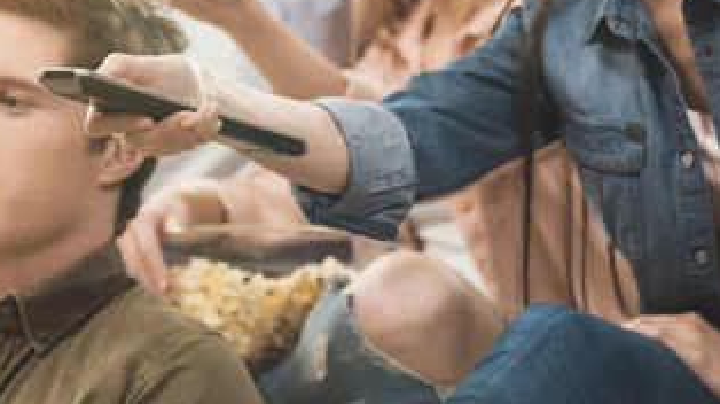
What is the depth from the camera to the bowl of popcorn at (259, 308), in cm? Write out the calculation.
Edge pixels: (166, 256), (354, 256)
Physical size across the view ≈ 21.2 cm
Apparent size = 354 - 166 = 188 px
Focal length ≈ 1610 px
Depth = focal length × physical size / apparent size = 1610 × 21.2 / 188 = 181.6 cm
